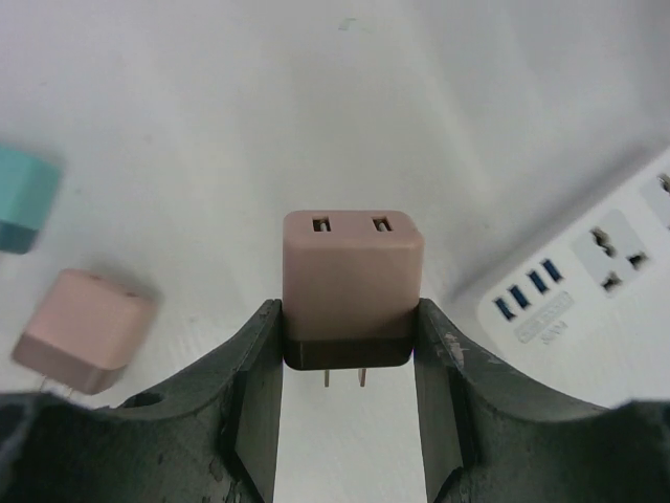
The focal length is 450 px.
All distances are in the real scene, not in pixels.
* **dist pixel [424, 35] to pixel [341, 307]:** 19.3 cm.
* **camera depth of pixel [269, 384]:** 11.1 cm.
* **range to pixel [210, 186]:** 23.8 cm.
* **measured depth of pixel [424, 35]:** 25.4 cm.
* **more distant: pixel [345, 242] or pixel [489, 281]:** Pixel [489, 281].
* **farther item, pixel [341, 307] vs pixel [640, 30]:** Pixel [640, 30].
